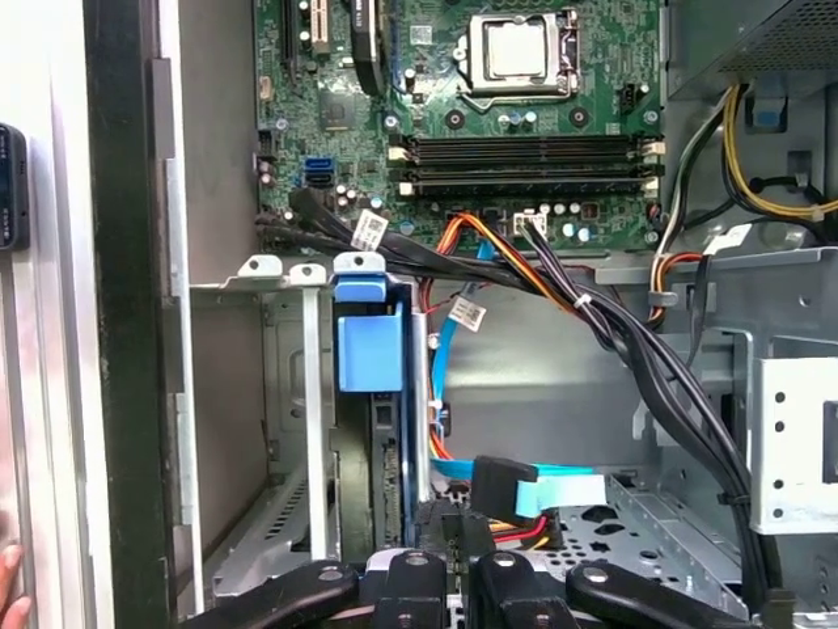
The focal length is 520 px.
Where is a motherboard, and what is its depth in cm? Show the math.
Position in the image: (511, 112)
Endpoints: (258, 125), (660, 125)
Apparent span = 660 - 258 = 402 px
True span ≈ 24.3 cm
Depth = focal length · true span / apparent span = 520 · 24.3 / 402 = 31.4 cm
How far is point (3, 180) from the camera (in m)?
0.32
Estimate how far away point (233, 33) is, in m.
0.28
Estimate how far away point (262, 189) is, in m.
0.31
